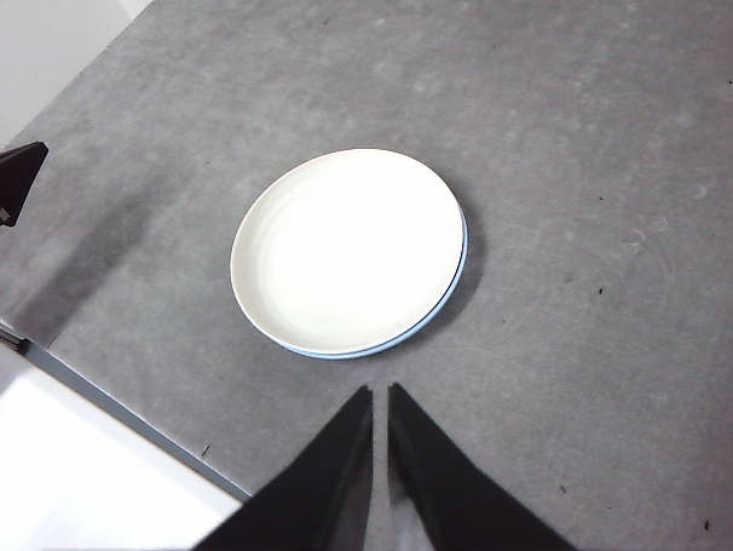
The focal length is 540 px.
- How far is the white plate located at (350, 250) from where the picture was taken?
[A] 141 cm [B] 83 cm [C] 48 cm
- [C]
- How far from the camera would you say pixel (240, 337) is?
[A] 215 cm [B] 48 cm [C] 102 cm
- [B]
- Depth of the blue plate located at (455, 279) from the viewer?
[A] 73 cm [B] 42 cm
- [B]
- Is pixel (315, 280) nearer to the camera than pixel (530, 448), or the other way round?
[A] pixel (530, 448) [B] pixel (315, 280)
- [A]
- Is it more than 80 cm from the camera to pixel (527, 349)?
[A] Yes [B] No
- [B]
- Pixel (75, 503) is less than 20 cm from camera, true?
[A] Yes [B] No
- [B]
